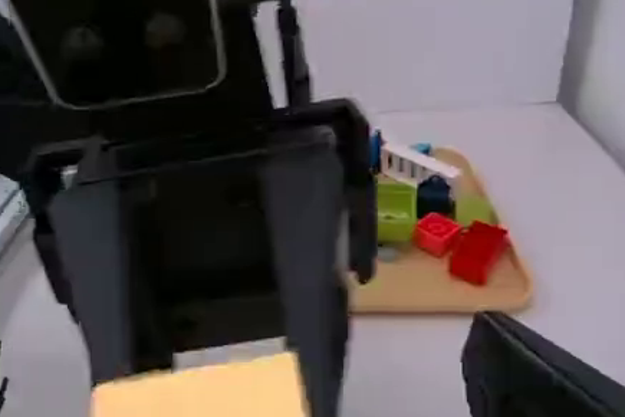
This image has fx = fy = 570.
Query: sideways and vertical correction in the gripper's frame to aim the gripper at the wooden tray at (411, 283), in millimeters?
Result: right by 159 millimeters and down by 262 millimeters
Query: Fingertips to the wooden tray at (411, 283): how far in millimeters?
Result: 447 millimeters
